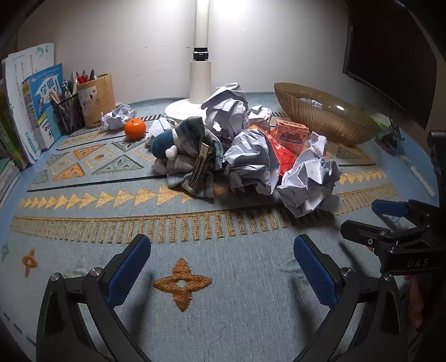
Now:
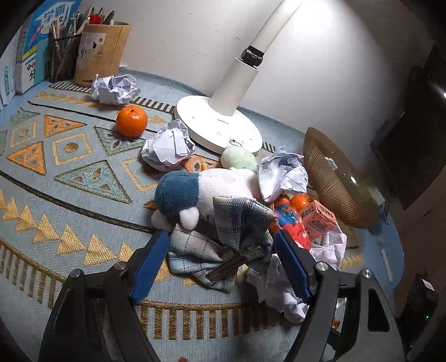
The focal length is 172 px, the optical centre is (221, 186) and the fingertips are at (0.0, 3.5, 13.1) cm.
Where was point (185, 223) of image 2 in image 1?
[170, 155]
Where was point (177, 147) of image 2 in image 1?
[163, 125]
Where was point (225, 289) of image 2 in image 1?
[207, 196]
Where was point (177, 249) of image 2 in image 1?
[170, 173]
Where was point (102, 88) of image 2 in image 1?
[108, 119]
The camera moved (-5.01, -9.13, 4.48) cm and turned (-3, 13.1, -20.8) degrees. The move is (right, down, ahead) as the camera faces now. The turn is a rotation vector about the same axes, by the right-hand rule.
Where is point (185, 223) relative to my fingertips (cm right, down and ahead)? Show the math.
In image 1: (170, 155)
Lens distortion: small
Corrected for the turn = (170, 155) rotated by (3, -13.1, 20.8) degrees = (141, 117)
Disparity in y = 117 - 223 = -106 px
Pixels from centre = 117 - 186 = -69 px
Depth = (focal length * move down - pixels from centre * move ahead) / disparity = (172 * (-9.13) - (-69) * 4.48) / (-106) = (-1570.36 - (-309.12)) / (-106) = -1261.24 / (-106) = 11.9 cm
Right of the camera: about -2.6 cm
Down from the camera: about 2.7 cm
Offset = (right, down, depth) - fingertips = (-2.6, 2.7, 11.9) - (0.0, 3.5, 13.1) = (-2.6, -0.8, -1.2) cm
Between the fingers? maybe
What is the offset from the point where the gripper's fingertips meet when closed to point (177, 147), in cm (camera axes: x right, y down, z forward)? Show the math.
In image 1: (163, 125)
Lens distortion: too large to triangulate
Estimated depth: about 15.0 cm
Right of the camera: about -4.0 cm
Down from the camera: about -3.5 cm
Offset = (right, down, depth) - fingertips = (-4.0, -3.5, 15.0) - (0.0, 3.5, 13.1) = (-4.0, -7.0, 1.9) cm
Between the fingers? no
